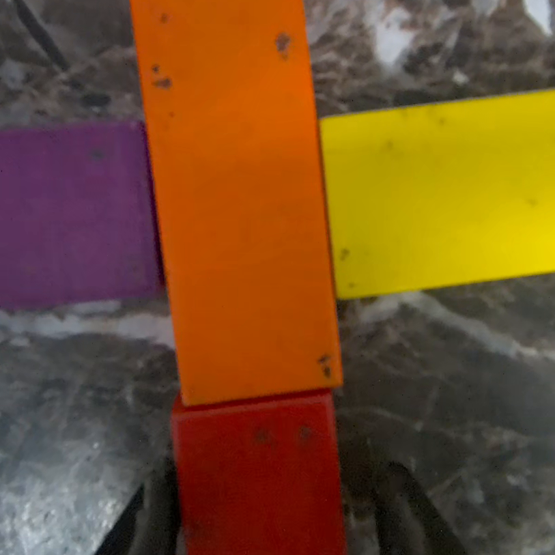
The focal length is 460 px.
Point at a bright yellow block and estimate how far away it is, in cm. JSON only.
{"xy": [516, 183], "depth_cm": 7.9}
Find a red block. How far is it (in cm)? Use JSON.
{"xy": [257, 451], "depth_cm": 8.1}
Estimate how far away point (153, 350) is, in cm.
9.5
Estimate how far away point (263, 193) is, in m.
0.08
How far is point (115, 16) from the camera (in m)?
0.09
